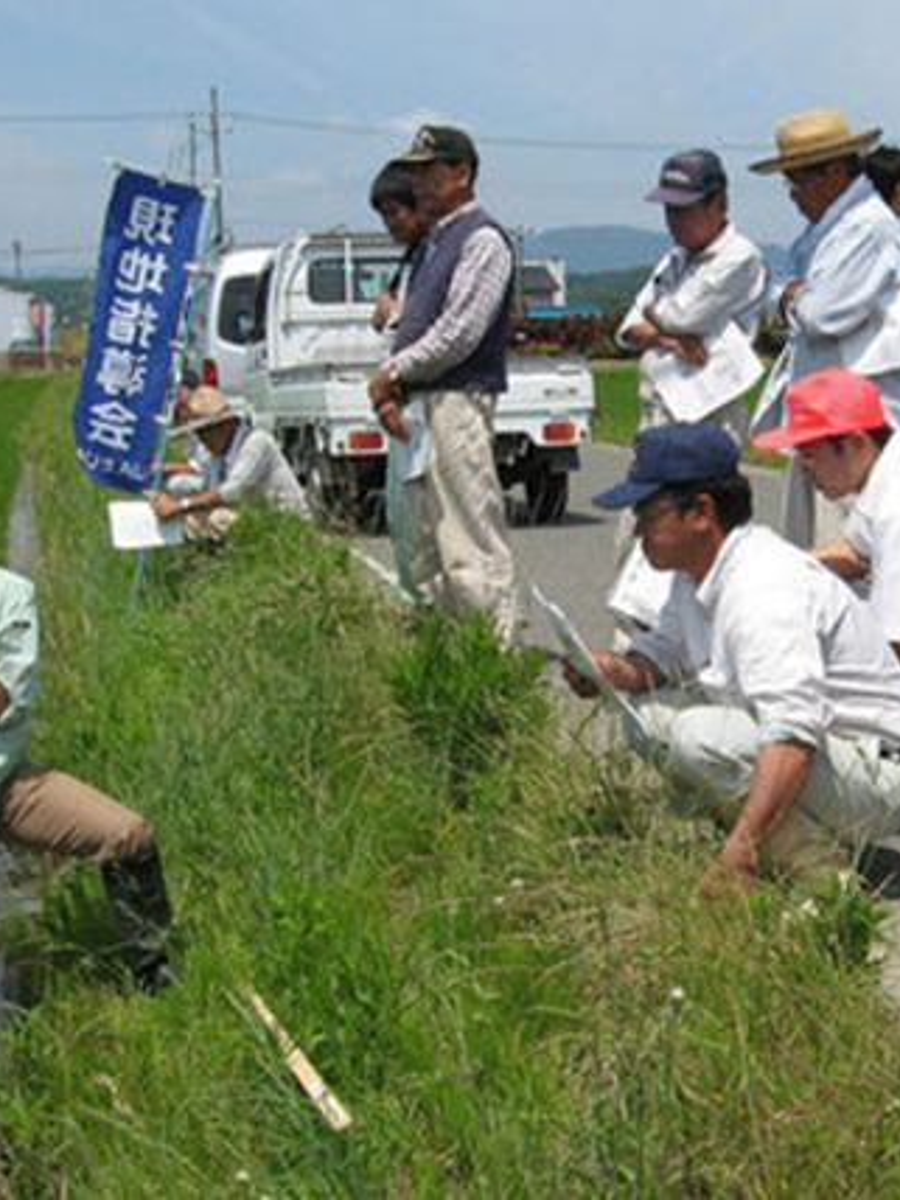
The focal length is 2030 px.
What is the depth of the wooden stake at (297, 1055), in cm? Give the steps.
Edge pixels: (242, 991), (347, 1129)
Real size ≈ 25.0 cm
Size in the image = √((347 - 242)² + (1129 - 991)²) = 173 px
Distance from the camera = focal length · real size / size in the image = 2030 · 25.0 / 173 = 293.4 cm
